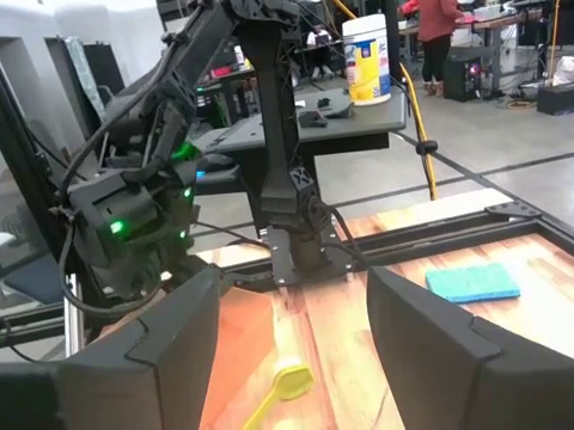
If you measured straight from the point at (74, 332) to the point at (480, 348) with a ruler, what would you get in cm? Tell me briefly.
Around 60.3cm.
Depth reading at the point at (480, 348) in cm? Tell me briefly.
I'd say 6.5cm.
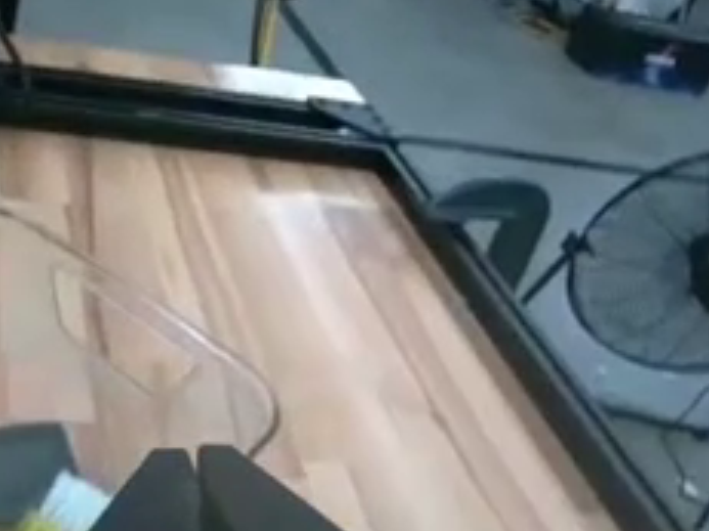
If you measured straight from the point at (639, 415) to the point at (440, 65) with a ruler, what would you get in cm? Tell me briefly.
Around 202.9cm.
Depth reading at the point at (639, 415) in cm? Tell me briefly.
I'd say 225.8cm.
